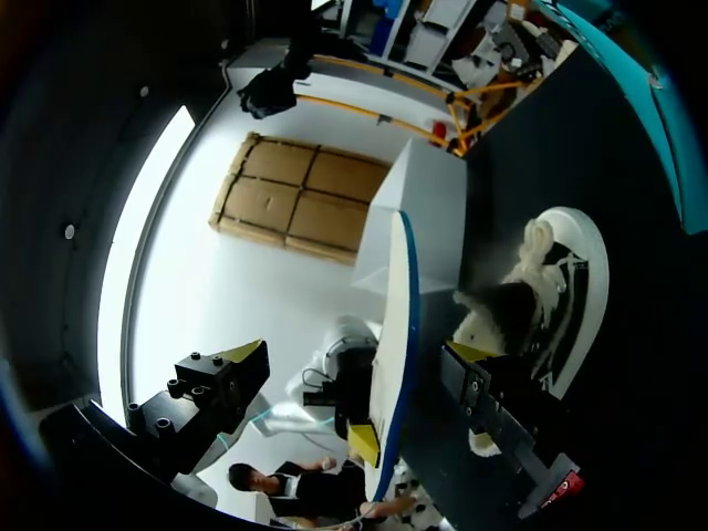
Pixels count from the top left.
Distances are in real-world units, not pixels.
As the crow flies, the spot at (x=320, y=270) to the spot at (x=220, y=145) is 1.38 meters.
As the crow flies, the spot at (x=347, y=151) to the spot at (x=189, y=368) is 1.77 meters.
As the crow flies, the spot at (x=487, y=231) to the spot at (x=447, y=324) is 0.18 meters.
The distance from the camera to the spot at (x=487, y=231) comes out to 0.34 meters.
